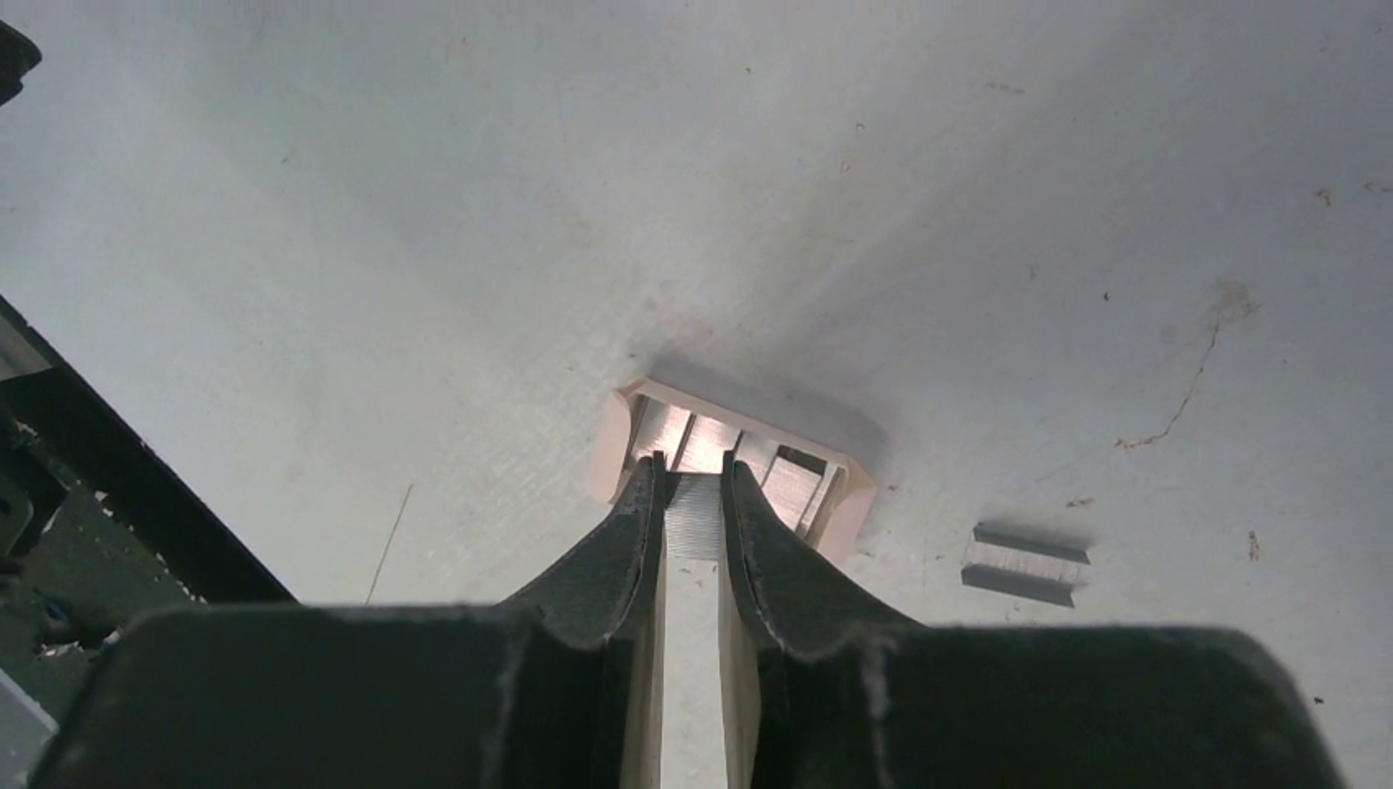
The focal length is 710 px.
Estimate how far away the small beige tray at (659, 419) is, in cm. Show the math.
Real size ≈ 6.5 cm
Edges: (600, 433), (869, 504)
Apparent size = √((869 − 600)² + (504 − 433)²) = 278 px
Distance = focal length × real size / apparent size = 710 × 6.5 / 278 = 16.6 cm
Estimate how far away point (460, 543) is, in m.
0.214
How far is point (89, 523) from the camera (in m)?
0.251
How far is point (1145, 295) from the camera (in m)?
0.146
